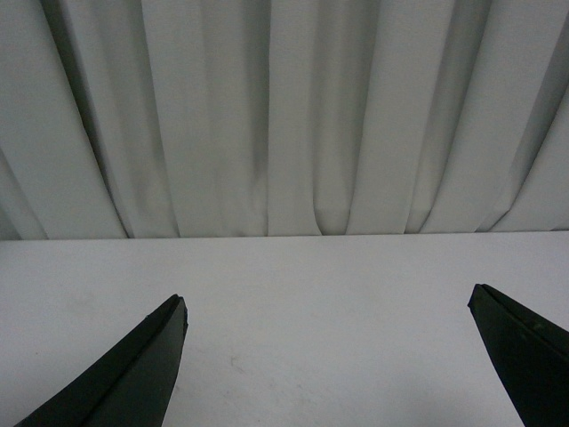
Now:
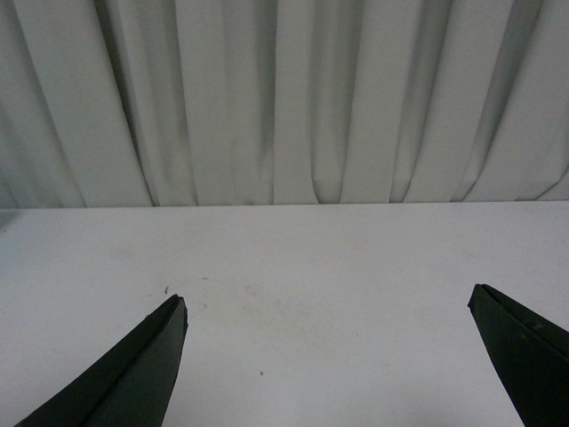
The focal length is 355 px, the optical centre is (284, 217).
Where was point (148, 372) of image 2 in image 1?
on the gripper
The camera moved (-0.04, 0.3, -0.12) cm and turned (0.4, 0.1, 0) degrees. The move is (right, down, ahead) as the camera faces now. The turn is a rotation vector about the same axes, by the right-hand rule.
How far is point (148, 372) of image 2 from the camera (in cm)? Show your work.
In image 1: it moves with the camera, so can't triangulate
Depth by eye ≈ 7.8 cm
